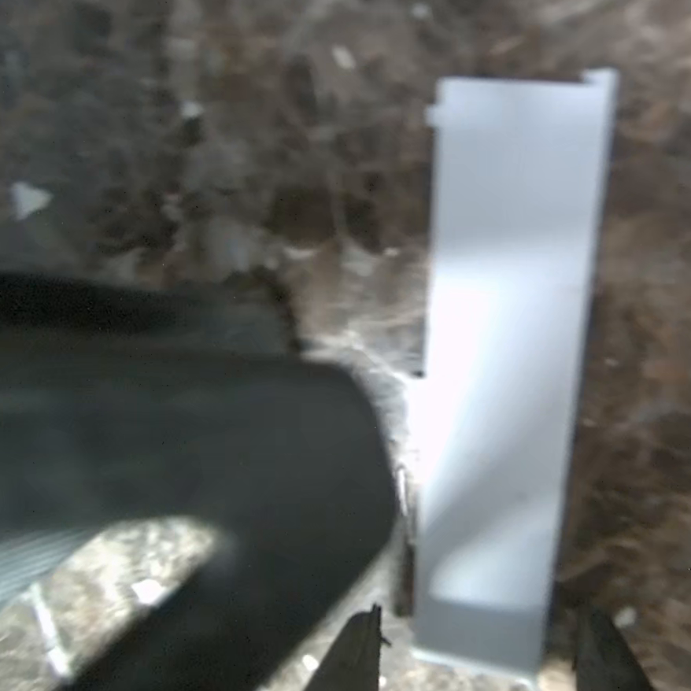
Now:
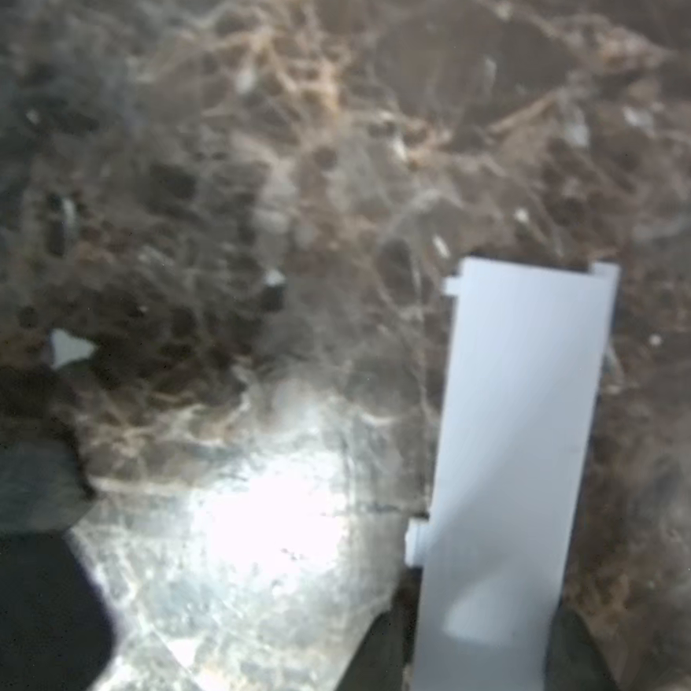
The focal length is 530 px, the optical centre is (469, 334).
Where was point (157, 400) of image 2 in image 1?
[105, 246]
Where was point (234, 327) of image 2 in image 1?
[162, 165]
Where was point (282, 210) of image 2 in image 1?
[191, 36]
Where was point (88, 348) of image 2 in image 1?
[44, 198]
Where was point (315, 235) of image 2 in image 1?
[223, 59]
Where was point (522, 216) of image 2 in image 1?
[422, 11]
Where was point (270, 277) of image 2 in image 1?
[187, 109]
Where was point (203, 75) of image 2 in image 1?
out of view
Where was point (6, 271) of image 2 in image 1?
out of view
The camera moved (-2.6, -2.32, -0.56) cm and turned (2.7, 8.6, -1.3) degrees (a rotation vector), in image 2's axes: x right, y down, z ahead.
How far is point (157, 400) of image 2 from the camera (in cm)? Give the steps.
Same point in image 1: (105, 246)
Lens distortion: small
Without the rotation = (105, 246) rotated by (-2.7, -8.6, 1.3) degrees = (-21, 252)
Parallax in x = -21 − 157 = -178 px
Pixels from centre = -21 − 469 = -490 px
Depth = (focal length × move right − pixels from centre × move ahead) / parallax = (530 × (-2.6) − (-490) × (-0.56)) / (-178) = (-1378 − 274.4) / (-178) = -1652.4 / (-178) = 9.3 cm
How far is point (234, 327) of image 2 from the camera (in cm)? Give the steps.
Same point in image 1: (162, 165)
Lens distortion: small, but non-square pixels can throw off triangulation
Depth ≈ 8.9 cm
